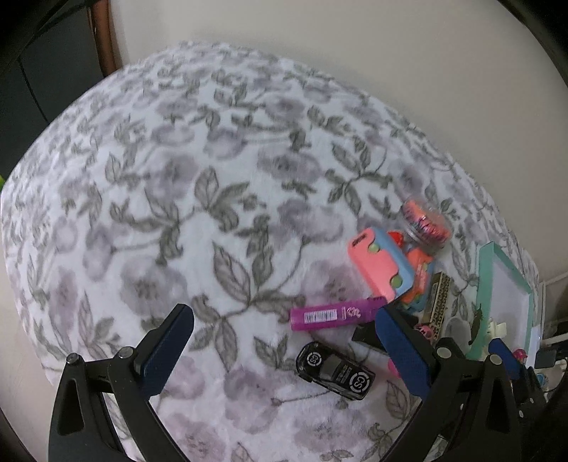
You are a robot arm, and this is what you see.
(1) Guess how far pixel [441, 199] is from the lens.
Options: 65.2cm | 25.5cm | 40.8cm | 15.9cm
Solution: 25.5cm
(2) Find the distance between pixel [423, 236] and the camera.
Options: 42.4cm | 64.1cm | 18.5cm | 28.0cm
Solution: 18.5cm
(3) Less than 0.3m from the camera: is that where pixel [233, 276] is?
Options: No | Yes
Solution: Yes
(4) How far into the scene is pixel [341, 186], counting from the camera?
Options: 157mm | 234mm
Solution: 234mm
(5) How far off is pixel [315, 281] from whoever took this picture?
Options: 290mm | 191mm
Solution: 191mm
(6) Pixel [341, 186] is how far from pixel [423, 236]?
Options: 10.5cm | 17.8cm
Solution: 10.5cm
